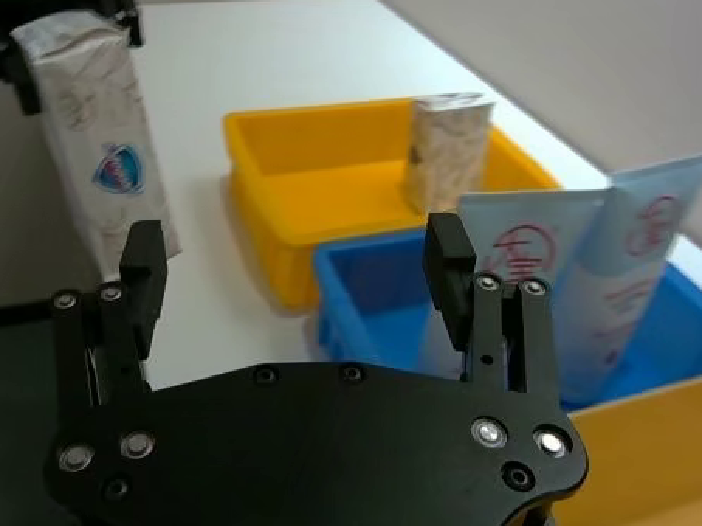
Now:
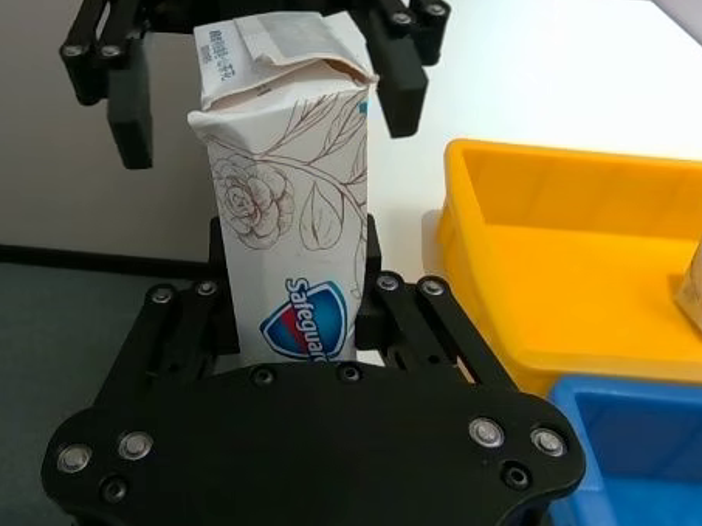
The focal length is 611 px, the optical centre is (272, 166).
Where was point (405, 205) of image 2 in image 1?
[203, 177]
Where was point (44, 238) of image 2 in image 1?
out of view
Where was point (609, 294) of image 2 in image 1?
[360, 204]
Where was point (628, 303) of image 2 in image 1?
[373, 207]
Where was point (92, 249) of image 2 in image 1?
out of view
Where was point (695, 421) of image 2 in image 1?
[404, 254]
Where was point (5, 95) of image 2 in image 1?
out of view
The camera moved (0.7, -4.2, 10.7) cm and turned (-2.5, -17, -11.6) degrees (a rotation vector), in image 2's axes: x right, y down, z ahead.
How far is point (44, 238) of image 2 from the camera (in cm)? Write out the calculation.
In image 1: out of view, so can't triangulate
Depth ≈ 119.3 cm
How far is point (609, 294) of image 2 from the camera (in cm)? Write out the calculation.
In image 1: (360, 204)
Lens distortion: small
Corrected for the turn = (360, 204) rotated by (2.5, 17, 11.6) degrees = (550, 217)
Parallax in y = 217 - 294 = -77 px
Pixels from centre = 217 - 166 = 51 px
Depth = (focal length · move down - pixels from centre · move ahead) / parallax = (611 · (-4.2) - 51 · 10.7) / (-77) = (-2566.2 - 545.7) / (-77) = -3111.9 / (-77) = 40.4 cm
